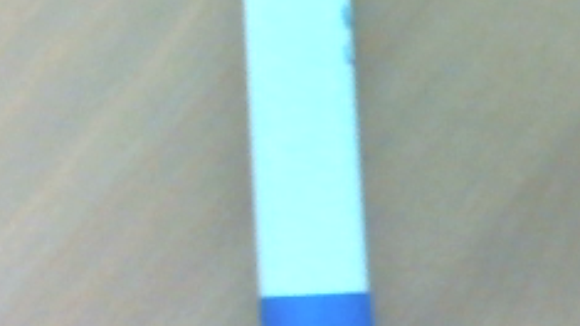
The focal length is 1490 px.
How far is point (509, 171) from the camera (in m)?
0.218
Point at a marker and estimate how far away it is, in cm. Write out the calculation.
Location: (299, 100)
Endpoints: (250, 103), (356, 96)
Apparent size = √((356 − 250)² + (103 − 96)²) = 106 px
Physical size ≈ 1.5 cm
Distance from the camera = focal length × physical size / apparent size = 1490 × 1.5 / 106 = 21.1 cm
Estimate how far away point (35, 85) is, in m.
0.217
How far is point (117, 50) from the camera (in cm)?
21.8
